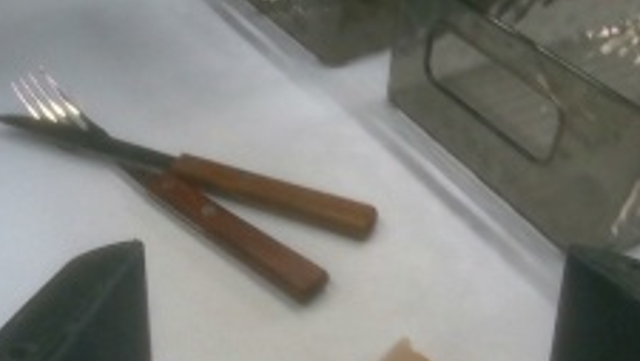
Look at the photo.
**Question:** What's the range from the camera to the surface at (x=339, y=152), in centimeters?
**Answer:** about 32 cm

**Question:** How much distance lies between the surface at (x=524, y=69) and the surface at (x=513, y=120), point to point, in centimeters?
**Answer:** about 4 cm

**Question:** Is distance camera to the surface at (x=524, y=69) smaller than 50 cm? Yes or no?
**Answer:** yes

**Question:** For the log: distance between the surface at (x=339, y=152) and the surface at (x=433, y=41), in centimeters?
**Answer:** about 7 cm

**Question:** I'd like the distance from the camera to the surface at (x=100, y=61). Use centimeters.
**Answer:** about 38 cm

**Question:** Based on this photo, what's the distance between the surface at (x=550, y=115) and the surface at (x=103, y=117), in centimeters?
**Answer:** about 22 cm

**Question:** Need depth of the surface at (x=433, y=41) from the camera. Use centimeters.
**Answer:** about 30 cm

